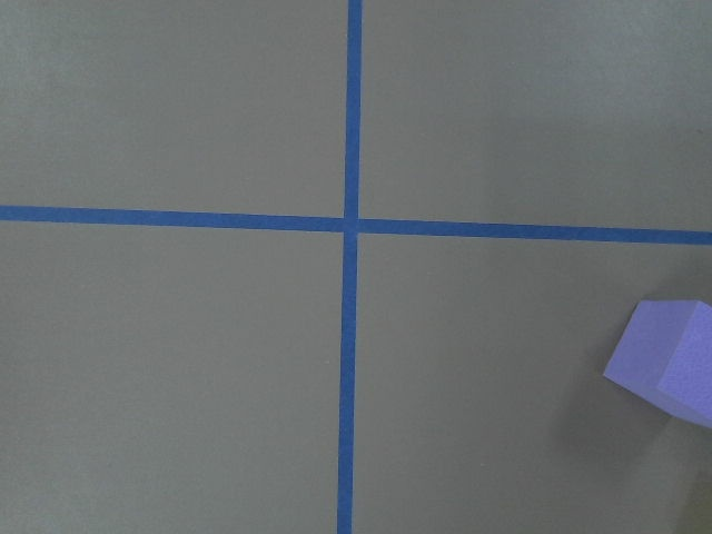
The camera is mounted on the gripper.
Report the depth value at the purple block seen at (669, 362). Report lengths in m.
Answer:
Roughly 0.305 m.
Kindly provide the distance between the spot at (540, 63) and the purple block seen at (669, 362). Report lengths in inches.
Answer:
~8.7 in
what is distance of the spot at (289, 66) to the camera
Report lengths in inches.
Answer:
The camera is 14.2 in from the spot at (289, 66).
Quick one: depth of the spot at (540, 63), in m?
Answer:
About 0.373 m from the camera.
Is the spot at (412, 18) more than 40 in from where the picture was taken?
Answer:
no
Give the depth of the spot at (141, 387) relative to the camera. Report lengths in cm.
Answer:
Its depth is about 34.2 cm.
